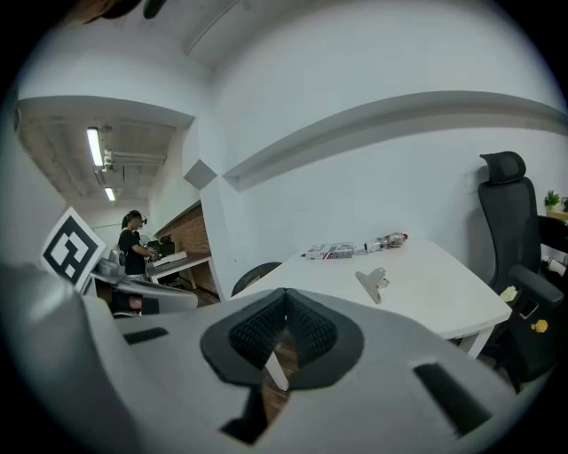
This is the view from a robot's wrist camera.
Which one is closer up, the spot at pixel (x=262, y=187) or the spot at pixel (x=189, y=238)?
A: the spot at pixel (x=189, y=238)
B: the spot at pixel (x=262, y=187)
B
From where this photo was taken, how far away is the spot at pixel (x=209, y=260)?
A: 696.6 cm
B: 1469.4 cm
C: 156.6 cm
D: 330.3 cm
C
distance from the spot at pixel (x=224, y=165) to the spot at pixel (x=209, y=260)?
A: 35.2 cm
B: 79.8 cm
C: 53.0 cm
D: 120.1 cm
D
What's the camera depth reading for the spot at pixel (x=187, y=234)?
A: 206.7 cm
B: 142.7 cm
A
Estimate the true distance between the spot at pixel (x=189, y=238) and the spot at pixel (x=262, y=187).
A: 187.2 cm
B: 400.1 cm
A
Depth to the spot at pixel (x=388, y=148), please.
A: 29.8 cm
B: 15.8 cm
C: 56.3 cm
C
What's the length of the vector from the spot at pixel (x=187, y=234) to the spot at pixel (x=248, y=252)?
A: 166.3 cm
B: 105.2 cm
A
